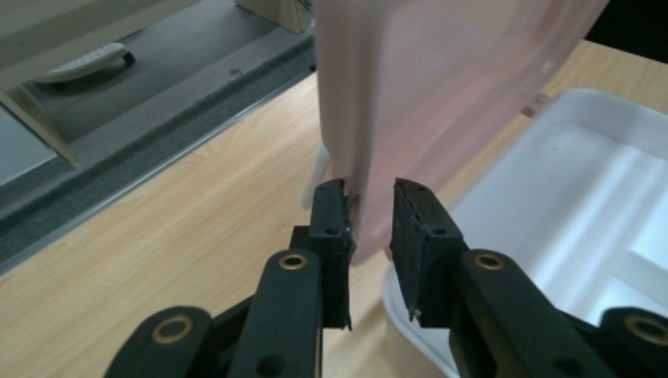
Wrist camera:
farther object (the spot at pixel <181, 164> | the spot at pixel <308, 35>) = The spot at pixel <308, 35>.
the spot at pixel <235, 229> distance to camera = 34.8 centimeters.
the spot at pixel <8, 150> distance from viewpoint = 111.2 centimeters.
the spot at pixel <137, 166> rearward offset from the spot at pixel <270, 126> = 80.4 centimeters.
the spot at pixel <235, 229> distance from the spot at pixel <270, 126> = 15.0 centimeters.
